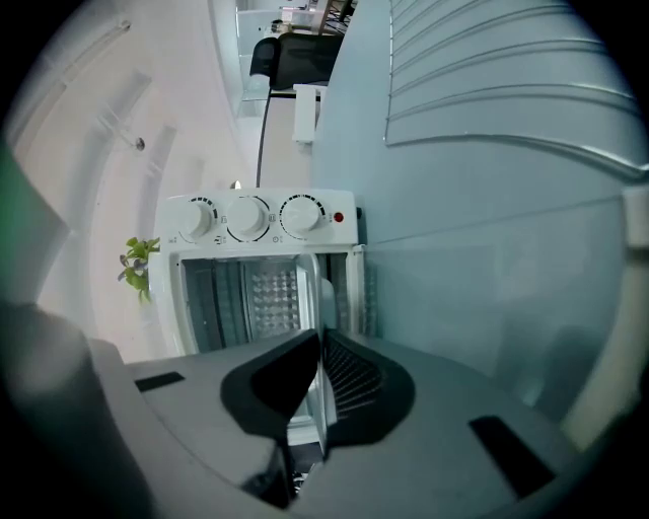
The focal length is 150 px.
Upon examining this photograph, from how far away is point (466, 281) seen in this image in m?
0.08

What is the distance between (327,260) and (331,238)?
0.04 meters

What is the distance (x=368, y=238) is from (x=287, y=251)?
111 mm

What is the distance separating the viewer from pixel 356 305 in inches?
7.36

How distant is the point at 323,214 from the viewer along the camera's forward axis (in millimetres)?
177

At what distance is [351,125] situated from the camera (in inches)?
9.19

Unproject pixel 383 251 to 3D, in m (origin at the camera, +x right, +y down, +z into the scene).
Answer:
(0.069, -0.006, 0.175)

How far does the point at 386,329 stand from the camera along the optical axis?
167 mm

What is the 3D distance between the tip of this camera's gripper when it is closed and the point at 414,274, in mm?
98

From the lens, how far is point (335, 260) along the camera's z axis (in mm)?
213

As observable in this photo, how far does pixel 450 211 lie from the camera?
89mm

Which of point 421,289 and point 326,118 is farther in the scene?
point 326,118

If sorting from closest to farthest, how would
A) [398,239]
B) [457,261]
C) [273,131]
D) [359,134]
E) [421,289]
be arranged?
[457,261] → [421,289] → [398,239] → [359,134] → [273,131]

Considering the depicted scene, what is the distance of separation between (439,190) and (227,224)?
203 mm

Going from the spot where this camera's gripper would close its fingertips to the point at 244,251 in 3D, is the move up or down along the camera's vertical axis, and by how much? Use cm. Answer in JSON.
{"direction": "up", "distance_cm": 5.9}

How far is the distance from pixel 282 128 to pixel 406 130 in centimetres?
81.0

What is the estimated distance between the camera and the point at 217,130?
8.080 feet

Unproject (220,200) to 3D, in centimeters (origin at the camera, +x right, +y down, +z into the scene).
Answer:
(-11.9, -6.4, 14.8)

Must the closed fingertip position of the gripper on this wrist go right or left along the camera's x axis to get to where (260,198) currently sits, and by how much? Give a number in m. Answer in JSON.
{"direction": "left", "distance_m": 0.067}

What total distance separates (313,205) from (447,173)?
128 mm

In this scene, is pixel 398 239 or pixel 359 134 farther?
pixel 359 134

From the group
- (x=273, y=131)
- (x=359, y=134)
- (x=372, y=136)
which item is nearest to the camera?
(x=372, y=136)

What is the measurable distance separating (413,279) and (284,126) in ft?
3.00

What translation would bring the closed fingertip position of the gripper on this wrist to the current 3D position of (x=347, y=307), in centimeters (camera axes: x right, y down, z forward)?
(3.6, 1.5, 9.4)

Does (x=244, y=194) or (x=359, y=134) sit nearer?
(x=244, y=194)

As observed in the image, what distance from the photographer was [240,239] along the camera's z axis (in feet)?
0.51

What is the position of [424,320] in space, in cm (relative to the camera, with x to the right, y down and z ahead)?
(8.6, 5.6, 11.5)
